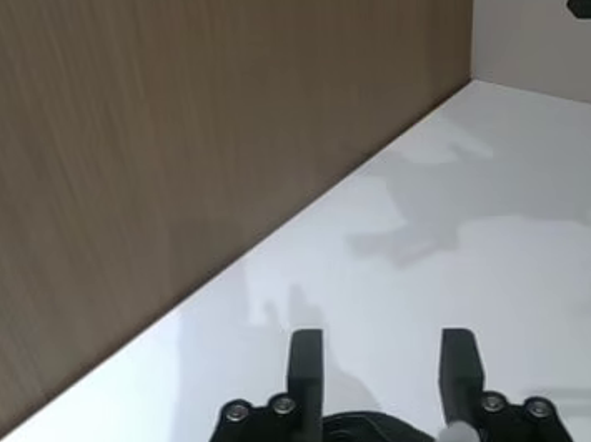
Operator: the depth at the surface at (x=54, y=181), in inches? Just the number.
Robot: 14.9
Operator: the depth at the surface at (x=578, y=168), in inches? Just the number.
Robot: 22.5
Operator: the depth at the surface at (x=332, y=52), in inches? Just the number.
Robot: 21.0
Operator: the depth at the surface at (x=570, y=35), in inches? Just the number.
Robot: 24.8
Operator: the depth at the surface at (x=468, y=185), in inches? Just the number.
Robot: 22.4
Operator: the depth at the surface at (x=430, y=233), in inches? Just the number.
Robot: 20.5
